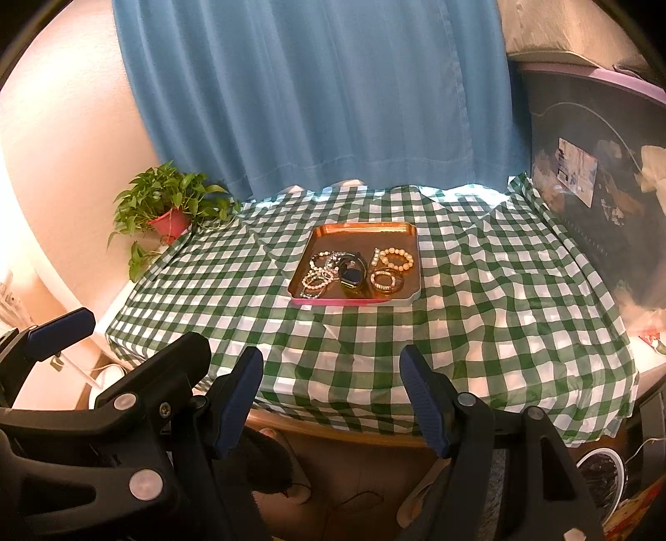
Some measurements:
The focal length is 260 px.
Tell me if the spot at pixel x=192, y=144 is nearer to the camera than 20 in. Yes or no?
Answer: No
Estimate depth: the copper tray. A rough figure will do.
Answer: 24 in
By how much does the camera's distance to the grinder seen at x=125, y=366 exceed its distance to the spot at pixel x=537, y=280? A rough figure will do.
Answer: No grinder in view, so I can't say.
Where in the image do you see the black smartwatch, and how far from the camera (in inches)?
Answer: x=352, y=273, 19 in
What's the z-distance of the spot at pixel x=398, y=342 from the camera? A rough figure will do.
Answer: 15 in
